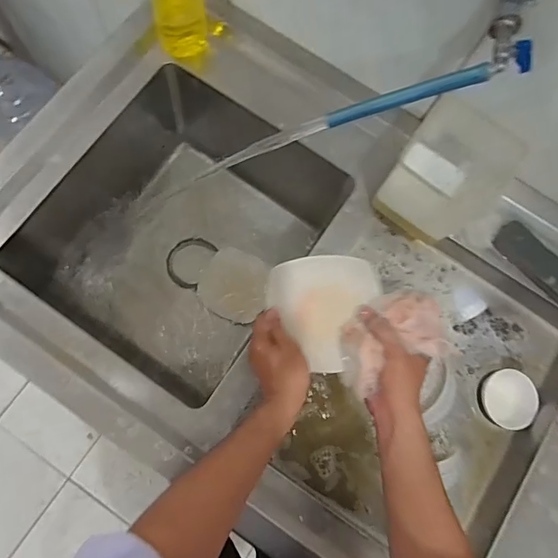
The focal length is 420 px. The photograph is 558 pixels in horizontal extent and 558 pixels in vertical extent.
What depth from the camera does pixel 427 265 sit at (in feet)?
2.517

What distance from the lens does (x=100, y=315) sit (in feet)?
2.780

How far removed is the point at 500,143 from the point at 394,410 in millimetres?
415

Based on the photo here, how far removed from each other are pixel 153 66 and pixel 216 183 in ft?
0.833

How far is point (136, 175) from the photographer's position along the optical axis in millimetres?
887

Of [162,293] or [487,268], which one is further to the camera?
[162,293]

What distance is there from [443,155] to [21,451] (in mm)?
1481

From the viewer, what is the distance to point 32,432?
4.355 feet

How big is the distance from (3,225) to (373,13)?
0.643 metres

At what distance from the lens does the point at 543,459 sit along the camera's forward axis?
2.123 ft

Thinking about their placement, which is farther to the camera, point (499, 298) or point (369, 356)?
point (499, 298)

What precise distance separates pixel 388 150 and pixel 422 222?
137 millimetres

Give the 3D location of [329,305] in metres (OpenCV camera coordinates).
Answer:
(0.063, 0.035, 0.547)

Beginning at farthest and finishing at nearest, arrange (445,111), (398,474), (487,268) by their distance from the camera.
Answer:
(487,268), (445,111), (398,474)

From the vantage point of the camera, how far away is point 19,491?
50.99 inches

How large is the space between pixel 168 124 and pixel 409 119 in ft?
1.715

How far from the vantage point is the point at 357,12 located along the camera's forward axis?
61.3 centimetres

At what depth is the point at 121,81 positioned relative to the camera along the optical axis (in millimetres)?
719

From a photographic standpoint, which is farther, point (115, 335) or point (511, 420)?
point (115, 335)

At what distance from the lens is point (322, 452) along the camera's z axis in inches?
26.49

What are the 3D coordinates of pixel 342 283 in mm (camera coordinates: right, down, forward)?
(79, 7, 541)

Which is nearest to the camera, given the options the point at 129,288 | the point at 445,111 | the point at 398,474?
the point at 398,474

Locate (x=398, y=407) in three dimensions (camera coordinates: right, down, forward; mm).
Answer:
(134, 146, 486)
